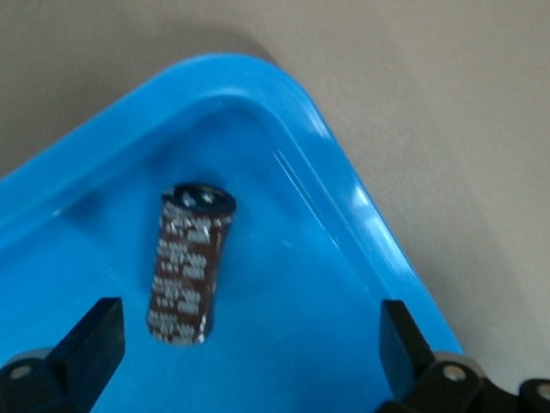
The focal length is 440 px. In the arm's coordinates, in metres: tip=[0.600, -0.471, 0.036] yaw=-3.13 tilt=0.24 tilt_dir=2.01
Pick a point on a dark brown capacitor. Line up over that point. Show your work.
Dark brown capacitor: pixel (189, 265)
Going straight down, the gripper lands at: (247, 268)
Gap right in the picture: about -0.023 m
Gap up in the picture: about 0.021 m
Picture right, in the arm's axes = (cos(yaw), sin(yaw)) = (cos(-3.13), sin(-3.13)) = (-1.000, -0.012)
Picture up, in the arm's axes = (-sin(yaw), cos(yaw)) = (0.012, -1.000)
Move = gap right * picture right + gap up * picture up = -0.023 * (-1.000, -0.012) + 0.021 * (0.012, -1.000) = (0.023, -0.021) m
Goal = tip + move = (0.600, -0.471) + (0.023, -0.021) = (0.623, -0.492) m
Distance to move = sqrt(0.023^2 + (-0.021)^2) = 0.031 m
Already lined up (within 0.02 m)? 0.031 >= 0.02, so no
